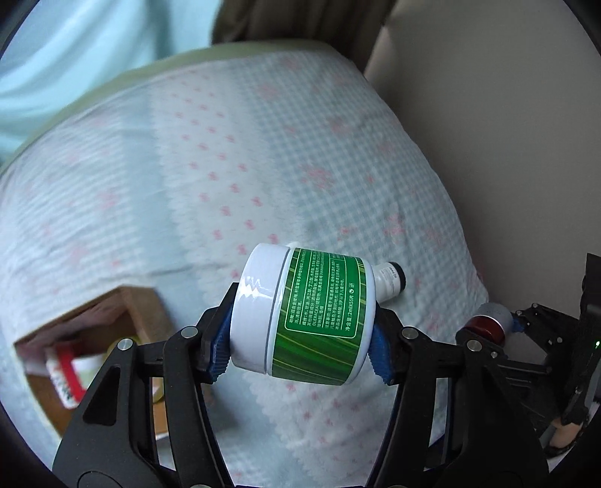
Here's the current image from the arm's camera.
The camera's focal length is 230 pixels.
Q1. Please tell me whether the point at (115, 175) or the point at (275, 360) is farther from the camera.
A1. The point at (115, 175) is the more distant one.

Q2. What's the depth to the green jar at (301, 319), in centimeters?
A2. About 7.5 cm from the camera.

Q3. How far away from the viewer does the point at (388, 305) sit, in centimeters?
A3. It's about 33.1 cm away.

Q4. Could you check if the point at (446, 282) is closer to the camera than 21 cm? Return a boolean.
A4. false

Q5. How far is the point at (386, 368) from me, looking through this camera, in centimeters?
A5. That's 6.3 cm.

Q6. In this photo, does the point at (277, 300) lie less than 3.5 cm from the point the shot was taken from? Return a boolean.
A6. false

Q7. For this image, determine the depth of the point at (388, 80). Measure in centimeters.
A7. The depth is 57.9 cm.

